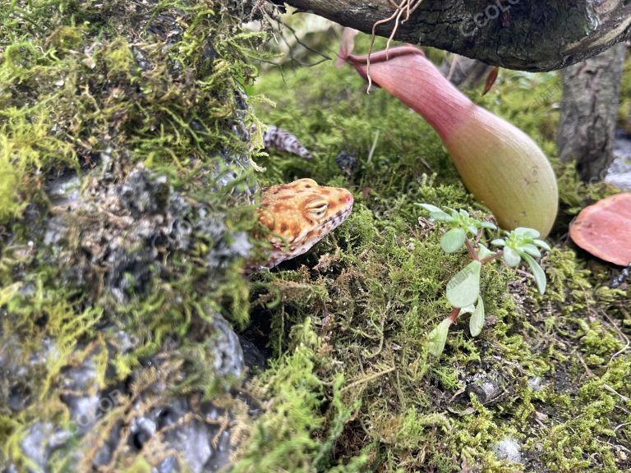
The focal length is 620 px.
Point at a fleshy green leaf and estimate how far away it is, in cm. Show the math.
Position in the image: (464, 286)
Opposite edges: (453, 306), (477, 261)
Size in pixels = sqrt((477 - 453)**2 + (306 - 261)**2) = 51 px
Real size ~ 1.5 cm
Distance from the camera = focal length * real size / size in pixels = 620 * 1.5 / 51 = 18.2 cm
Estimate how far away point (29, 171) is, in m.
0.163
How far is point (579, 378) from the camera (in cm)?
21.8
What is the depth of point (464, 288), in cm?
18.2
